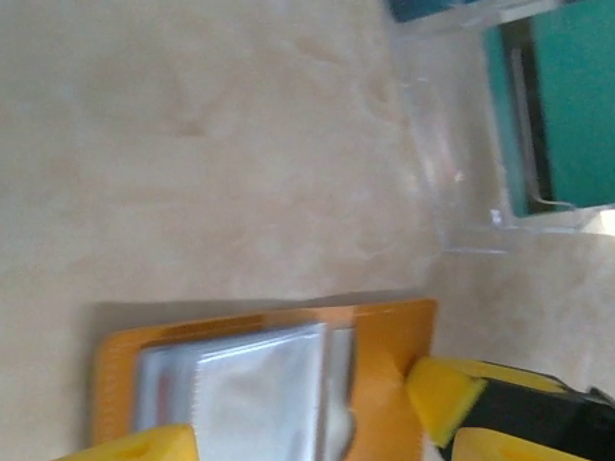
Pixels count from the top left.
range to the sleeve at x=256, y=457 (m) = 0.173
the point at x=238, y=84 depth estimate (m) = 0.167
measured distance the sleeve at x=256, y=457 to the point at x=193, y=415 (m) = 0.034
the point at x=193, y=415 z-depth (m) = 0.152
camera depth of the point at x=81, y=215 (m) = 0.139
